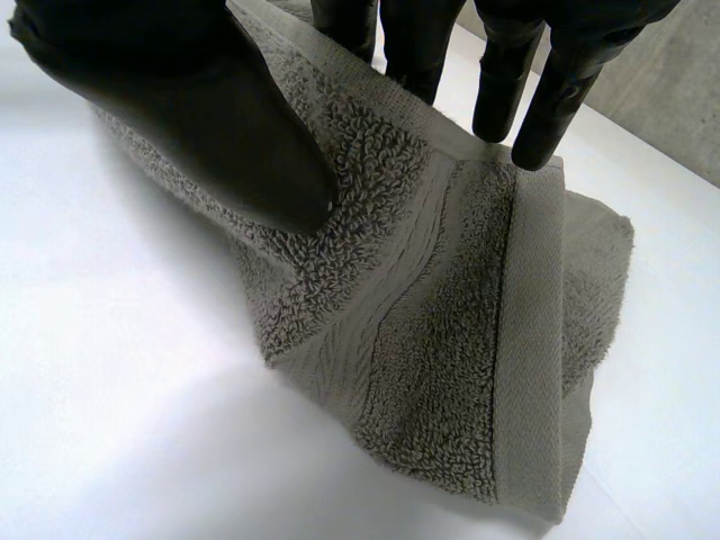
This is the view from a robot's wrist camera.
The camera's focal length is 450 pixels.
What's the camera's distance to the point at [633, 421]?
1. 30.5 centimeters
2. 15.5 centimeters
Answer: 1
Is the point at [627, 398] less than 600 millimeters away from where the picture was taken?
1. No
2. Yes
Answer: 2
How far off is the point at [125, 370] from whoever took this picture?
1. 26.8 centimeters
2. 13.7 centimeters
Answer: 1
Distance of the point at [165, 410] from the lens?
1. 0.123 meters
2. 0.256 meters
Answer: 2
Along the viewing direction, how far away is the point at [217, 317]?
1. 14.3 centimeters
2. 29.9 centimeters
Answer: 2
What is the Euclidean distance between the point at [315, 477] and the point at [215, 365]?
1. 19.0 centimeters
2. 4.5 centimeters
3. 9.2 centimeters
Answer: 3
